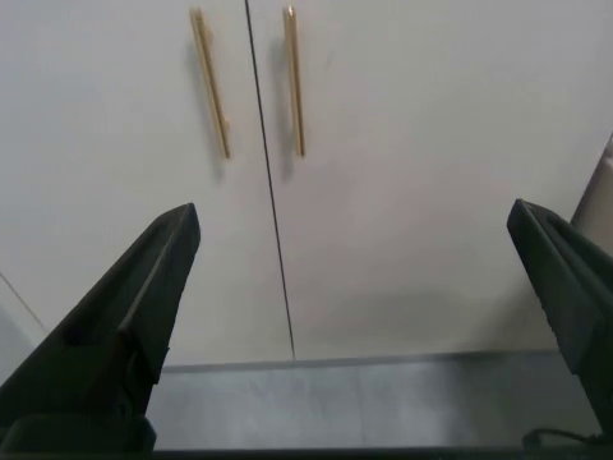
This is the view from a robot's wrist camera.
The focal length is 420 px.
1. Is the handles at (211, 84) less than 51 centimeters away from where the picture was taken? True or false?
True
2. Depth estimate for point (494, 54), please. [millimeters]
403
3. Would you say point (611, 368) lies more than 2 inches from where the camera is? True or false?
True
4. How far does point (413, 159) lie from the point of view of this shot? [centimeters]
48.0
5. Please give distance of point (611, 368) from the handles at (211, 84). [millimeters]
366
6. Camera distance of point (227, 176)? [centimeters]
48.5
